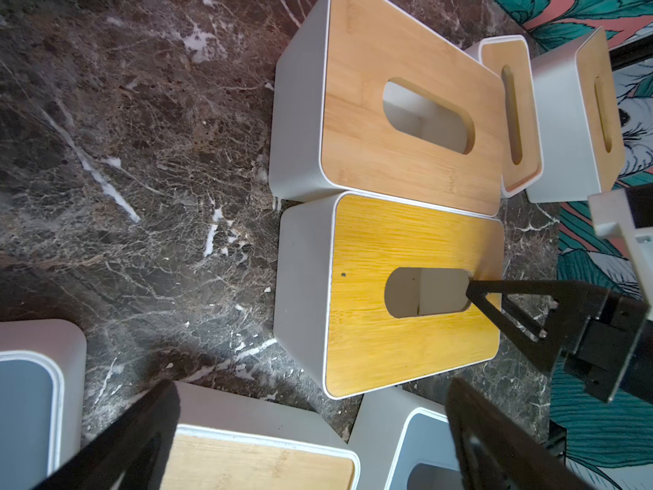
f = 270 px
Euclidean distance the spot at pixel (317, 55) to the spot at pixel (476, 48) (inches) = 9.8
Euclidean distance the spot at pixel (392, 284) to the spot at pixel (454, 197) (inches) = 3.6
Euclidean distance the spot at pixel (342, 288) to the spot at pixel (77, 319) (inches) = 7.2
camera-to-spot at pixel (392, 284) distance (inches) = 8.2
